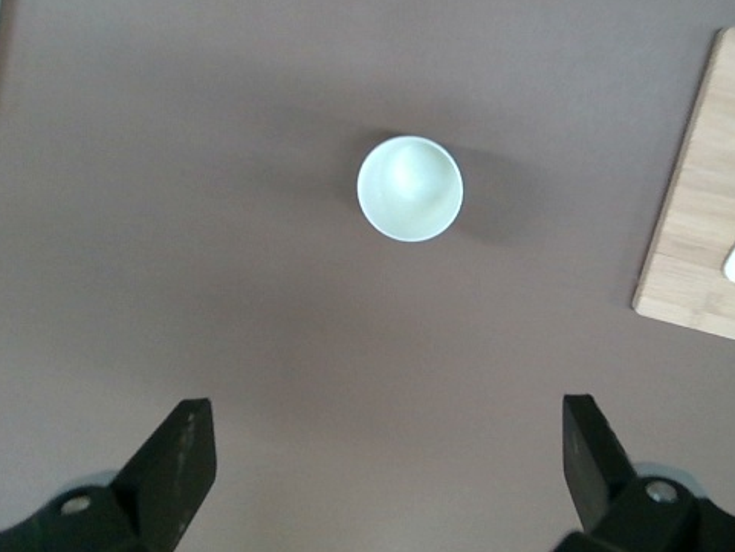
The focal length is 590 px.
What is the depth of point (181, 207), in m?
0.53
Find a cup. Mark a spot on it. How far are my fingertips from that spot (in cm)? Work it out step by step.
Where the fingertips would meet: pixel (388, 404), depth ~ 16.4 cm
Cup: pixel (411, 185), depth ~ 49.0 cm
Forward = object depth - fingertip depth = 49.0 - 16.4 = 32.6 cm
Right of the fingertips ~ -0.2 cm
Down from the fingertips ~ -6.2 cm
Total distance = sqrt(forward**2 + right**2 + down**2) = sqrt(32.6**2 + (-0.2)**2 + (-6.2)**2) = 33.2 cm
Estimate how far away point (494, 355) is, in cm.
52.3
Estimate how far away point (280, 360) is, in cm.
54.8
